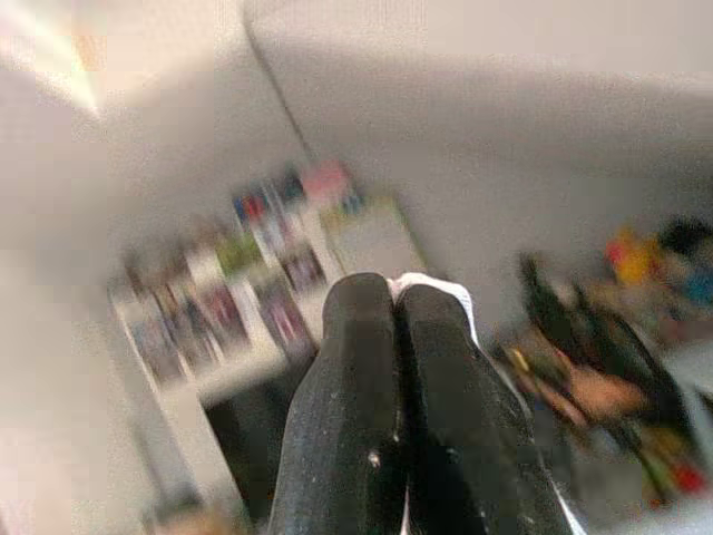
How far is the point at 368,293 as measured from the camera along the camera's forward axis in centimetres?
8.6

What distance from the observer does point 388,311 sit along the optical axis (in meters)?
0.081

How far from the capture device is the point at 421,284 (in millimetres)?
93

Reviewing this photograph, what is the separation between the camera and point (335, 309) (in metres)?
0.084

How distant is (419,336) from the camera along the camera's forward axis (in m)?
0.073

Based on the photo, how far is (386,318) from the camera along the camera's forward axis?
0.077 m
